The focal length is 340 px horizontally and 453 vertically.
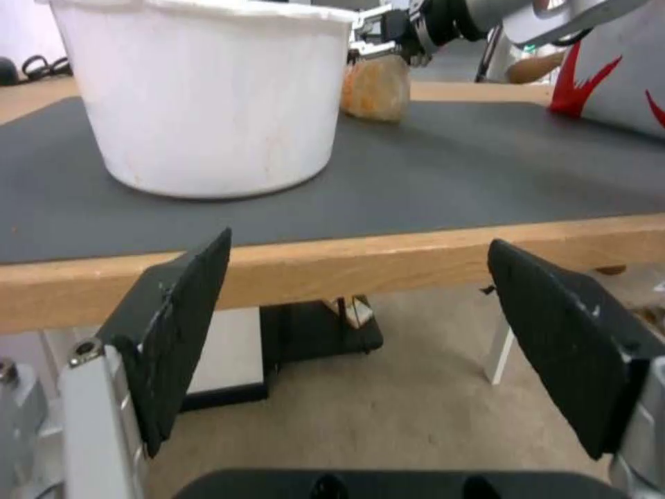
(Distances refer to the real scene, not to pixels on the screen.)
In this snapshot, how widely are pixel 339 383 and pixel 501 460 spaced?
1.735 ft

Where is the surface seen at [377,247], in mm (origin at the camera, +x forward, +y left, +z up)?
(227, -31, 1)

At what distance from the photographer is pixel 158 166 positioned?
0.774ft

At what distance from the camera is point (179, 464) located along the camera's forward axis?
953 millimetres

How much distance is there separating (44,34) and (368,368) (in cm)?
111.8

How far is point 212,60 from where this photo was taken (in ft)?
0.67

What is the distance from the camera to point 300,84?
0.24 meters

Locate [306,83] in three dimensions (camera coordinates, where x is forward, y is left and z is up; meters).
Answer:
(0.242, 0.018, 0.090)

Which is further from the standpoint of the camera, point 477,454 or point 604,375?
point 477,454

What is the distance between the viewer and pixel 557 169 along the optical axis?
1.141ft

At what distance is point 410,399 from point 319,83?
104.9 cm

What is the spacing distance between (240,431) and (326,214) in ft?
3.08

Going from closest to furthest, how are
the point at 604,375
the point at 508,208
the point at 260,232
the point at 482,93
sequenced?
1. the point at 604,375
2. the point at 260,232
3. the point at 508,208
4. the point at 482,93

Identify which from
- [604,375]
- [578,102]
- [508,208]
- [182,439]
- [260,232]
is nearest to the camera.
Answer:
[604,375]

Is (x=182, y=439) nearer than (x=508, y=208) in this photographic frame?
No

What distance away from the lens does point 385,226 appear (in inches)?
9.58

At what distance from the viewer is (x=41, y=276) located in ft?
0.62

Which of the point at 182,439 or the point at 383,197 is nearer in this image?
the point at 383,197

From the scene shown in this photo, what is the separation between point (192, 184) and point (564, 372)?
0.23 m

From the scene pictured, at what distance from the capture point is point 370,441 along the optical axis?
3.378ft

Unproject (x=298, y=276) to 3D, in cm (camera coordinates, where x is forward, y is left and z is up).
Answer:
(21.9, 2.1, -1.2)

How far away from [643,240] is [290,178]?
28.7cm

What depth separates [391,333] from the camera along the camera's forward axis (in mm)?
1380
